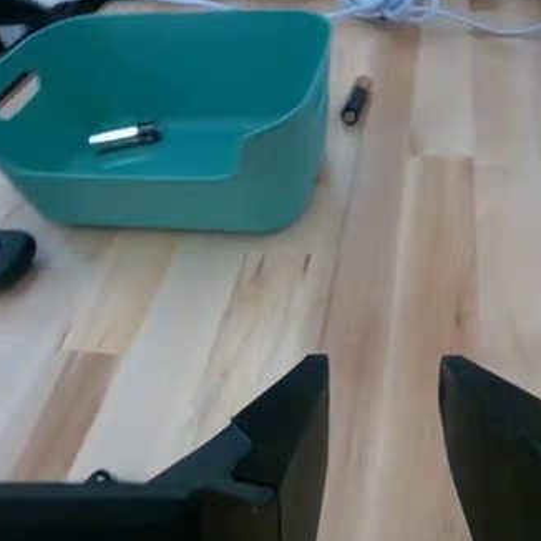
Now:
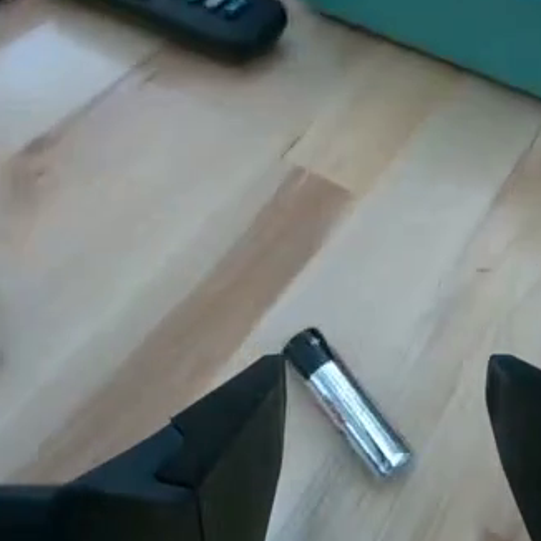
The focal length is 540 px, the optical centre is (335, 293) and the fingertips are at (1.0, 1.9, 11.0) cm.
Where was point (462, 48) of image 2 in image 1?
[171, 220]
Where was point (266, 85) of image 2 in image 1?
[34, 296]
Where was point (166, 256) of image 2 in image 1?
out of view
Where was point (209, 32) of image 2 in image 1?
out of view
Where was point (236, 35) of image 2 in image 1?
out of view
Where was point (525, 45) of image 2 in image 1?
[207, 206]
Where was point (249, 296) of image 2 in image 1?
[57, 460]
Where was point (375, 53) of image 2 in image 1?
[117, 240]
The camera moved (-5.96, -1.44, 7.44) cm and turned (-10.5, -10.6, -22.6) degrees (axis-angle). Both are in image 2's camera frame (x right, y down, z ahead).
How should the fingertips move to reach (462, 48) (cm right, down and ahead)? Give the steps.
In image 1: (171, 220)
Lens distortion: small
Corrected for the turn = (171, 220) rotated by (10.5, 10.6, 22.6) degrees = (328, 82)
Shift in x = 328 − 462 = -134 px
Pixels from centre = 328 − 335 = -7 px
Depth = (focal length × move right − pixels from centre × move ahead) / shift = (540 × (-5.96) − (-7) × 7.44) / (-134) = (-3218.4 − (-52.08)) / (-134) = -3166.32 / (-134) = 23.6 cm
Right of the camera = (x − centre x) × depth / focal length = (462 − 335) × 23.6 / 540 = 5.6 cm
Down from the camera = (y − centre y) × depth / focal length = (48 − 293) × 23.6 / 540 = -10.7 cm
From the fingertips = (right, down, depth) − fingertips = (5.6, -10.7, 23.6) − (1.0, 1.9, 11.0) = (4.6, -12.6, 12.6) cm
Between the fingers? no
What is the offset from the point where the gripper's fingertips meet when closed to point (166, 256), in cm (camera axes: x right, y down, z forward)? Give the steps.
In image 1: out of view, so can't triangulate
Depth by eye ≈ 19.1 cm
Right of the camera = (x − centre x) × depth / focal length = (166 − 335) × 19.1 / 540 = -6.0 cm
Down from the camera = (y − centre y) × depth / focal length = (256 − 293) × 19.1 / 540 = -1.3 cm
From the fingertips = (right, down, depth) − fingertips = (-6.0, -1.3, 19.1) − (1.0, 1.9, 11.0) = (-7.0, -3.2, 8.1) cm
Between the fingers? no
